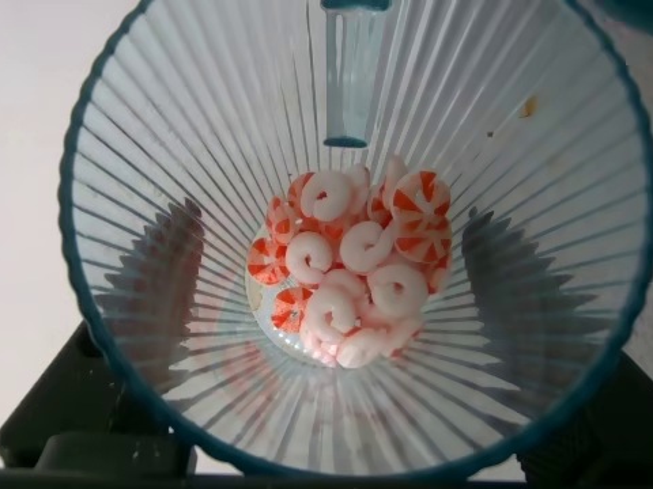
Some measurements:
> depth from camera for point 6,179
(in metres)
0.360 metres
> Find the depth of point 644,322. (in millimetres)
307 millimetres
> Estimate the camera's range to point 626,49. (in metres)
0.259 metres
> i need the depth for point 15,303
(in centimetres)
38.2 centimetres
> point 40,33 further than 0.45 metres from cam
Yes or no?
no
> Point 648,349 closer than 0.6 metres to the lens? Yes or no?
yes
